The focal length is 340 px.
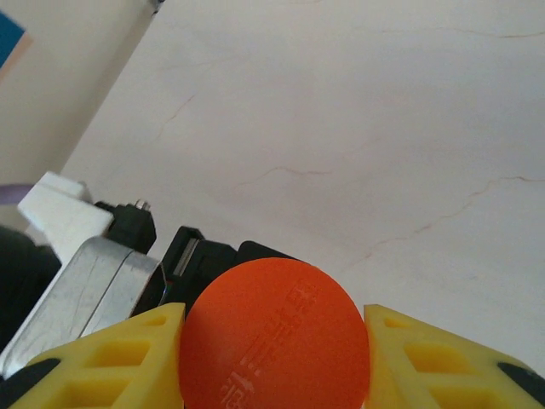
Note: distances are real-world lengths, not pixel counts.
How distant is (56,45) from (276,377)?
2.386 ft

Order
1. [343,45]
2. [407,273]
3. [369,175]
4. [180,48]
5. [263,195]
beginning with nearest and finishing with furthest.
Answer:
[407,273] < [369,175] < [263,195] < [343,45] < [180,48]

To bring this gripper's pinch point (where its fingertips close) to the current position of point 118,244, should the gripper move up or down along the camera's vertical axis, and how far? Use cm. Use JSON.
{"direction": "up", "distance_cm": 2.1}

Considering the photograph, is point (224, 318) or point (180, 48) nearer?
point (224, 318)

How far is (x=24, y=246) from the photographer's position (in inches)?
6.37

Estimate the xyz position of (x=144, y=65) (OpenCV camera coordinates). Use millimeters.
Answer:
(-233, -256, 612)

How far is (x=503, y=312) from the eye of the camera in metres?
0.286

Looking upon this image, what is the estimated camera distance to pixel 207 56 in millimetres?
552

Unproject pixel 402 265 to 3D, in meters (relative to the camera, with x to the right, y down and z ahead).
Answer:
(0.130, 0.060, 0.330)

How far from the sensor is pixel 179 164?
0.492 meters

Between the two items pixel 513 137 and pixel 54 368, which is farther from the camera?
pixel 513 137

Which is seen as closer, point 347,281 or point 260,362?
point 260,362

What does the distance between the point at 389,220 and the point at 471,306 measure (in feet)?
0.351

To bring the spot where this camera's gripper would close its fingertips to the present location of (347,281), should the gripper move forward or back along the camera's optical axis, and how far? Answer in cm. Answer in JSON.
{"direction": "forward", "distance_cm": 25.1}

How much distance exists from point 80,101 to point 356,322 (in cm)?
74.1

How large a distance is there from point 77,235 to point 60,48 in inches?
25.95

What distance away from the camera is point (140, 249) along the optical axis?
11.8 centimetres

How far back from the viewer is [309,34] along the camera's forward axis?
481 mm

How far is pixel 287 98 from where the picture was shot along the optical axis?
45.7 centimetres

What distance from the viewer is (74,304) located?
0.301 feet

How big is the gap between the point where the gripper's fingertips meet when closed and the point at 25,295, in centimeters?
13.7

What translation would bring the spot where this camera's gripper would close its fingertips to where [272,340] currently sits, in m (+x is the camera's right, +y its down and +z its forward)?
(-0.001, -0.002, -0.017)

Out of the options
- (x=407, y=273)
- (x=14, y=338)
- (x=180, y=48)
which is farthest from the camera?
(x=180, y=48)

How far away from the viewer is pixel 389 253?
33.9 centimetres

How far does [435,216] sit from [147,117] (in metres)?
0.461

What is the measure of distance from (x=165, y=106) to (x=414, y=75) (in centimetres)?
37.6

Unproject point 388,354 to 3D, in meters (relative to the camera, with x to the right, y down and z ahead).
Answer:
(0.024, 0.030, 0.067)
